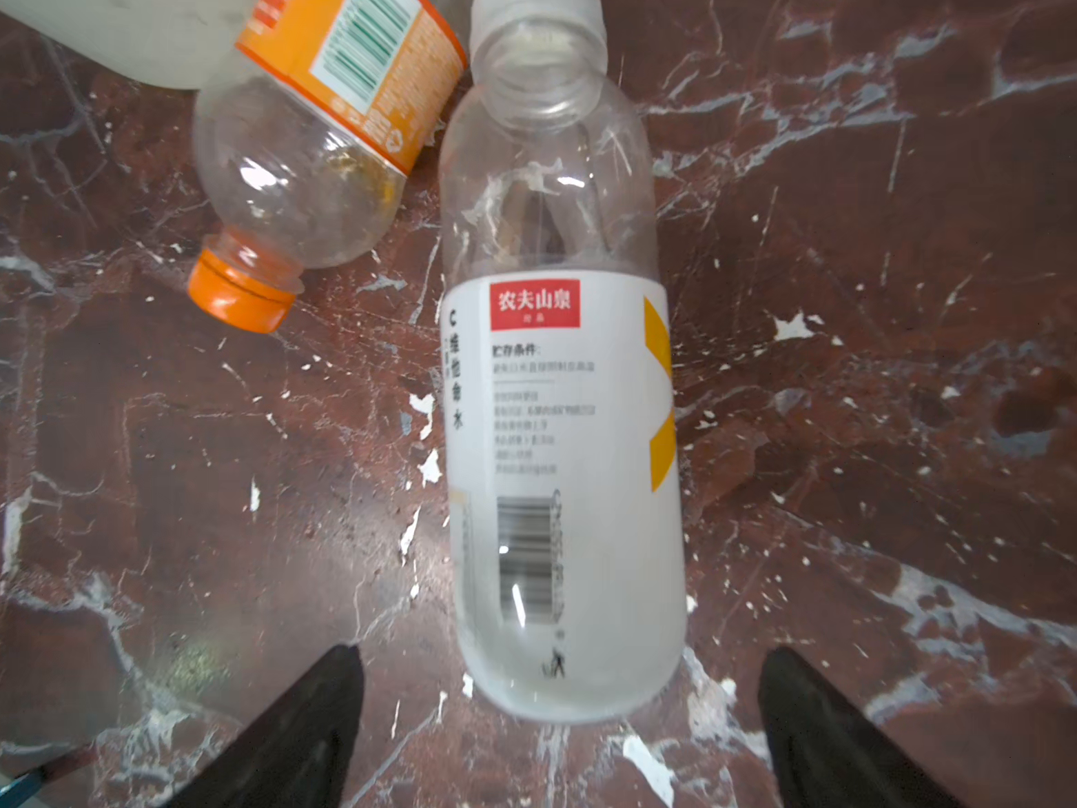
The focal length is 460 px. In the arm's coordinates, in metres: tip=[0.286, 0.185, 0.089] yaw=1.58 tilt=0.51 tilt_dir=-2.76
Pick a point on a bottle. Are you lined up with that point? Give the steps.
Bottle: pixel (564, 497)
Spot straight below the gripper: (568, 638)
Gap right in the image ≈ -0.001 m
Gap up in the image ≈ 0.030 m
Image right, in the arm's axes = (cos(yaw), sin(yaw)) = (cos(1.58), sin(1.58)) = (-0.009, 1.000)
Image up, in the arm's axes = (-sin(yaw), cos(yaw)) = (-1.000, -0.009)
Move = gap right · image right + gap up · image up = -0.001 · (-0.009, 1.000) + 0.030 · (-1.000, -0.009) = (-0.030, -0.001) m
New position = tip + move = (0.286, 0.185) + (-0.030, -0.001) = (0.256, 0.184) m
Distance to move = √((-0.030)² + (-0.001)²) = 0.030 m
Lined up (within 0.02 m)? 0.030 ≥ 0.02, so no
